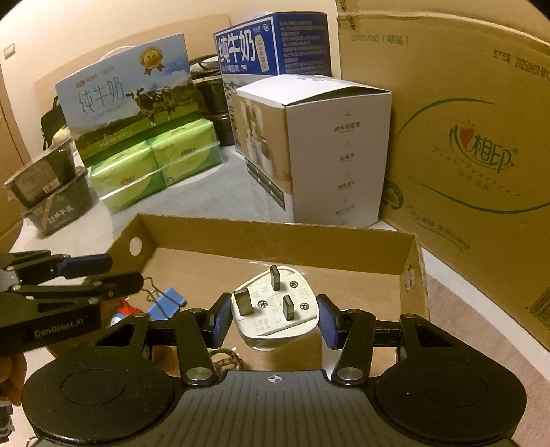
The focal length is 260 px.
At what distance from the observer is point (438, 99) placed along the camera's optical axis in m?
0.180

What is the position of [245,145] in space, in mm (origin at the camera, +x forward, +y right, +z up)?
(299, -38, 113)

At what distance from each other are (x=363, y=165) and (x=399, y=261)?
0.109 meters

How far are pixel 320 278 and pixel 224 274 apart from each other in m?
0.109

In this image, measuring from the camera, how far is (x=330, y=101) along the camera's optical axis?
7.67 inches

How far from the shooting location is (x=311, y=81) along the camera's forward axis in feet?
0.734

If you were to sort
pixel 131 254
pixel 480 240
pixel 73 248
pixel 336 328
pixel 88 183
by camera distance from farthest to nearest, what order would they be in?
pixel 88 183
pixel 73 248
pixel 131 254
pixel 480 240
pixel 336 328

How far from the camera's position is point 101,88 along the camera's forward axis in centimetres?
33.2

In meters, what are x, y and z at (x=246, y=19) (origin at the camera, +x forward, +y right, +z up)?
(1.130, -0.178, 1.324)

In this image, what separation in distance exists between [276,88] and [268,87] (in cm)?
1.4

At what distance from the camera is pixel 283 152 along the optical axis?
21.4 centimetres

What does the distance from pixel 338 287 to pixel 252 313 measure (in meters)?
0.161

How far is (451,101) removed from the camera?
6.65 inches

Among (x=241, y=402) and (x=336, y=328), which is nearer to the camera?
(x=241, y=402)

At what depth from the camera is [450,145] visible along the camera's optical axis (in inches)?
7.64

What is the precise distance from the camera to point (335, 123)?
8.29 inches

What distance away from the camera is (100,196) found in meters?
0.391

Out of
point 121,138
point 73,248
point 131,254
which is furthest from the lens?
point 121,138

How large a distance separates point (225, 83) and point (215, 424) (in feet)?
1.710

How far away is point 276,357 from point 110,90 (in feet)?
1.667

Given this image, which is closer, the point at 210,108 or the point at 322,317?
the point at 322,317

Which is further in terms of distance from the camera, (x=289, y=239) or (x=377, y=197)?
(x=377, y=197)

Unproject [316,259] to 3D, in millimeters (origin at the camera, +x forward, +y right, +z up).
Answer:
(274, 43, -23)
